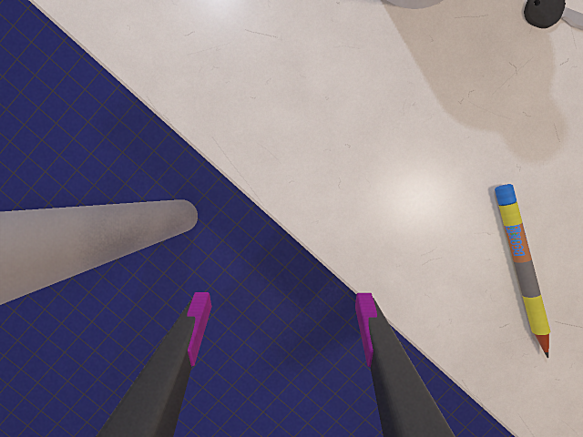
Operator: Please report the distance between the lens and the key at (551,14).
A: 0.141 m
B: 0.205 m
Robot: B
Operator: Please report the distance between the lens and the pen at (524,264).
A: 0.463 m
B: 0.211 m
Robot: B
Operator: Please report the distance between the lens and point (226,390).
A: 1.732 m
B: 0.952 m
Robot: B
Operator: Please report the distance between the lens and point (445,170).
A: 0.215 m
B: 0.025 m
C: 0.051 m
D: 0.105 m
Robot: A
Operator: Please report the distance between the lens and point (310,335).
A: 1.698 m
B: 0.944 m
C: 5.491 m
D: 3.053 m
Robot: B
Operator: Please report the distance between the lens and point (193,242).
A: 0.611 m
B: 0.917 m
C: 1.377 m
Robot: B
